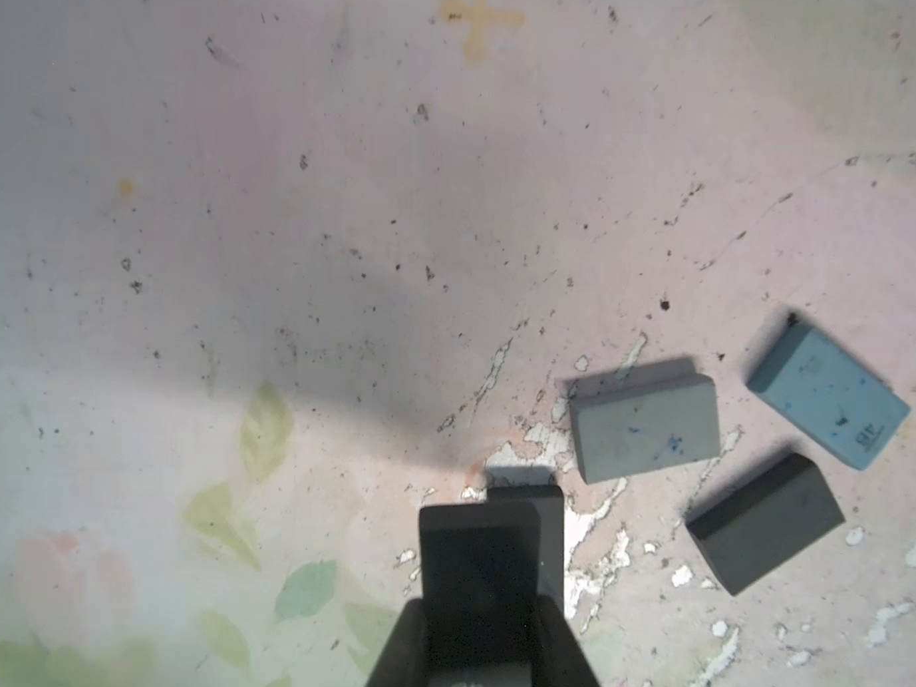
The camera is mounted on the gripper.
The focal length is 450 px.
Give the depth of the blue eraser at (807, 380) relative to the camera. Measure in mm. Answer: Estimated at 139 mm.
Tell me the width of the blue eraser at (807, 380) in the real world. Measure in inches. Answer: That'd be about 1.0 in.
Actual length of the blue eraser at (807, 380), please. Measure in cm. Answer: 4.6 cm.
